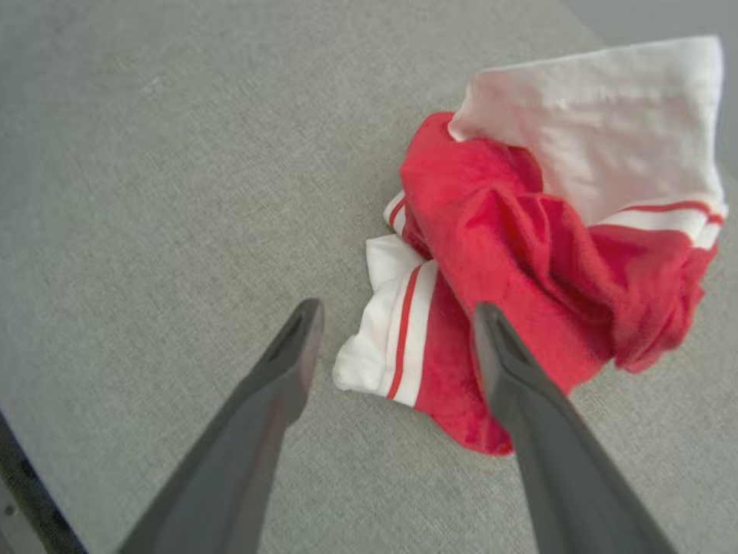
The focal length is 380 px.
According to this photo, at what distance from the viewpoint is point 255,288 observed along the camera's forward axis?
20.4cm

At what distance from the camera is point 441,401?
0.170 meters

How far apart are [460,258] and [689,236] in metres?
0.063

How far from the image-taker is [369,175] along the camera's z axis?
0.225 metres

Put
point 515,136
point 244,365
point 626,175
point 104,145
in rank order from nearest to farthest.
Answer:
point 626,175 < point 515,136 < point 244,365 < point 104,145

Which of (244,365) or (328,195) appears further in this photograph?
(328,195)

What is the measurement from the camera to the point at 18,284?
7.98 inches

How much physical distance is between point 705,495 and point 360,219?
251mm

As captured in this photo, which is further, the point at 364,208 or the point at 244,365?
the point at 364,208

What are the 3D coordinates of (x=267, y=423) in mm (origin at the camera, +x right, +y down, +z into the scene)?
(-19, 28, 73)

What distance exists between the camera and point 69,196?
21.2cm

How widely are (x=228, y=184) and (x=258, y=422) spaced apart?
17.6cm

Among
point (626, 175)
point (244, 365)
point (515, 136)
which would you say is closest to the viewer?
point (626, 175)

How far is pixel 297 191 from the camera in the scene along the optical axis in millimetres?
218

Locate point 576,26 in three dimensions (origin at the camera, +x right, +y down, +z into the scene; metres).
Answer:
(0.174, -0.210, 0.303)

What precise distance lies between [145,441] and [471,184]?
19.6 centimetres

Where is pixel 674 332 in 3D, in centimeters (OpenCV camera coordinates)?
(8.7, 1.6, 10.3)

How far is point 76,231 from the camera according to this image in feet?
0.683

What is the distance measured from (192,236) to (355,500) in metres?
0.161

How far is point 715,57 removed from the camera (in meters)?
0.091

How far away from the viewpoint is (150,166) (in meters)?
0.217

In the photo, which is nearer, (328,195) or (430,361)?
(430,361)

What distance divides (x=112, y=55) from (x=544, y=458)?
305mm
